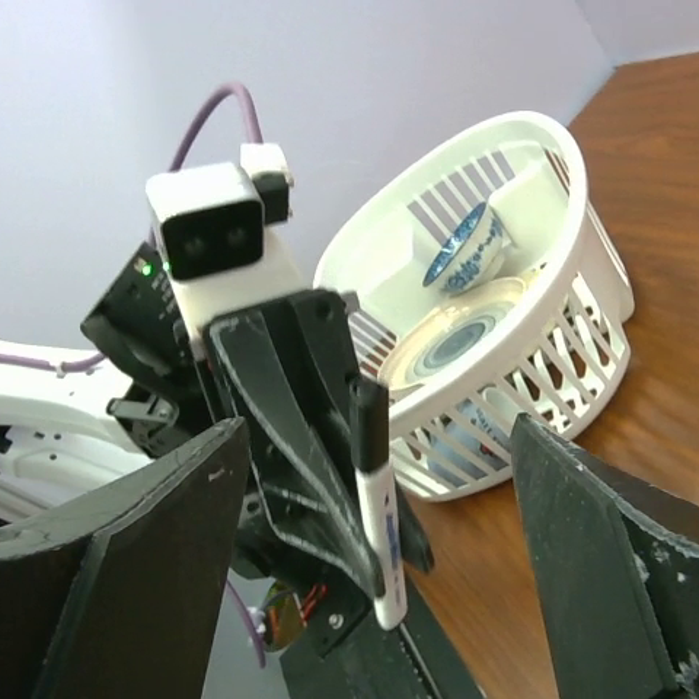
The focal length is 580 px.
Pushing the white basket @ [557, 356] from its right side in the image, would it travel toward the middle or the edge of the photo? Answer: the middle
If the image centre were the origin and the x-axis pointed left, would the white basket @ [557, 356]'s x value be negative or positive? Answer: negative
